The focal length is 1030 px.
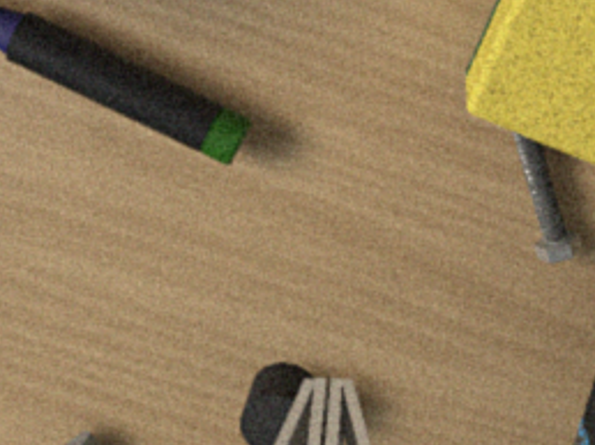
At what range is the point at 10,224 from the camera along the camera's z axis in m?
0.35

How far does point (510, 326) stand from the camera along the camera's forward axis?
1.111 feet

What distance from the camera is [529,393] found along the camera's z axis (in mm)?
348

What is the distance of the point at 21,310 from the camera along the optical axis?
0.36 metres

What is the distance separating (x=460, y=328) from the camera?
0.34 metres

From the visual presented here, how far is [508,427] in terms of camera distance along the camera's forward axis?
35.4 cm
